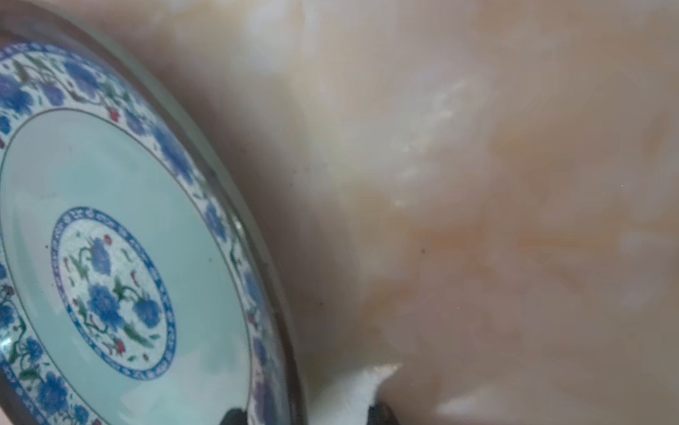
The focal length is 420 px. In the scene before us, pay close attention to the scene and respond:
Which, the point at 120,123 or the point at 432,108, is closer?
the point at 432,108

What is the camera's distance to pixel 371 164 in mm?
79

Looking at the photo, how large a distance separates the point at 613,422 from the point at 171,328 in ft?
0.33

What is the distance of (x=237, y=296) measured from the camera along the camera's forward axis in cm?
9.9

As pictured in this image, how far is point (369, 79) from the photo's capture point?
0.07 meters

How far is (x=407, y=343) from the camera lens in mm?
89

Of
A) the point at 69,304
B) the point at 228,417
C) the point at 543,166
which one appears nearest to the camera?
the point at 543,166

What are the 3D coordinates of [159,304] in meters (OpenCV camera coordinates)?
(-0.051, 0.024, 0.115)

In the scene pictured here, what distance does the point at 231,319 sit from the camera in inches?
4.05

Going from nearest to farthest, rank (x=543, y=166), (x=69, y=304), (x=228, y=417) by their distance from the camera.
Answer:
1. (x=543, y=166)
2. (x=228, y=417)
3. (x=69, y=304)

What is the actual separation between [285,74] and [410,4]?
1.02 inches

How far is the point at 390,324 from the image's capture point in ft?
0.29

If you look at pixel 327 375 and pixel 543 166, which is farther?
pixel 327 375

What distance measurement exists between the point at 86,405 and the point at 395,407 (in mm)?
121

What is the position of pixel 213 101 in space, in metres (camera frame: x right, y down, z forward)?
(-0.028, -0.023, 0.089)

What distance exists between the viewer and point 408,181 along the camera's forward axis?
0.08 metres

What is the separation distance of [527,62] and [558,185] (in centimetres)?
1.8

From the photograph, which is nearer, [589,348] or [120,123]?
[589,348]

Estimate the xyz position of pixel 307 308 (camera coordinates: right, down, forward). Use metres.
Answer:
(-0.008, 0.020, 0.097)

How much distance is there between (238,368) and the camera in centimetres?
10.7

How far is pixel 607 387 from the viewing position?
0.246 ft

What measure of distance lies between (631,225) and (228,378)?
0.09 metres
